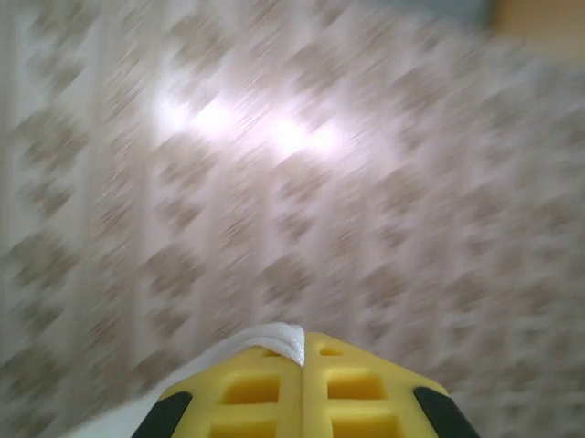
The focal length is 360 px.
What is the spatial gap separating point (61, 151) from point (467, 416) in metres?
0.689

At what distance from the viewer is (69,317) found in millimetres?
411

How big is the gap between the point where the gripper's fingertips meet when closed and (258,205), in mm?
358

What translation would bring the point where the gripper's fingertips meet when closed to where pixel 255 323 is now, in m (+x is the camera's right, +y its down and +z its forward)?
(-0.054, 0.102, 0.371)

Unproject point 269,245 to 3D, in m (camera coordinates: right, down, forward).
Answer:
(-0.034, 0.034, 0.455)

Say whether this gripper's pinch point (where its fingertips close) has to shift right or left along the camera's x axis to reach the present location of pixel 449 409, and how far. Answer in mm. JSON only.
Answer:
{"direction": "right", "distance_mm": 23}

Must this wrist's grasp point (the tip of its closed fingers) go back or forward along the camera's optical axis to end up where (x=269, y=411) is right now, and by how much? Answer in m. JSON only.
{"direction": "back", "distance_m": 0.035}

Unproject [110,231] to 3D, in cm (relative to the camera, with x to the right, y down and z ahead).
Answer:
(-21.4, 1.4, 40.9)

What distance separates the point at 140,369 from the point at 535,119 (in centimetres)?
64.9

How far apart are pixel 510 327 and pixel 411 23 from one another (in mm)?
483

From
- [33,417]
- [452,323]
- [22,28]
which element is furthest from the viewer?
[452,323]

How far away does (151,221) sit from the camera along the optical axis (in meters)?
0.418

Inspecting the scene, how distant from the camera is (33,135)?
0.379 meters

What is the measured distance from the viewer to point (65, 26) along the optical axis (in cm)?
37.4

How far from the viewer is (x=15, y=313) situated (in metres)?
0.398

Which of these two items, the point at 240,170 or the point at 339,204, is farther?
the point at 339,204

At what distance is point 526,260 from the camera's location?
0.556m

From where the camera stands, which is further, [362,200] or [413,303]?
[413,303]

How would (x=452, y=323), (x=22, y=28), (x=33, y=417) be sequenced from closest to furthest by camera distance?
(x=22, y=28)
(x=33, y=417)
(x=452, y=323)

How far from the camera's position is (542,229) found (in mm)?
555

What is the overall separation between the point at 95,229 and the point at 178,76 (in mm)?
200

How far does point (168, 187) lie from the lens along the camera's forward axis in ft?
1.368

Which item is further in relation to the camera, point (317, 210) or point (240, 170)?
point (317, 210)

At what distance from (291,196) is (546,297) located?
1.509 ft

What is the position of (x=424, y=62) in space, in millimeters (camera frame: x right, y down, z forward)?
(172, -210, 472)

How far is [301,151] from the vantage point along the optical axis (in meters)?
0.448

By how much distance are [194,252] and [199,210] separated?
52 mm
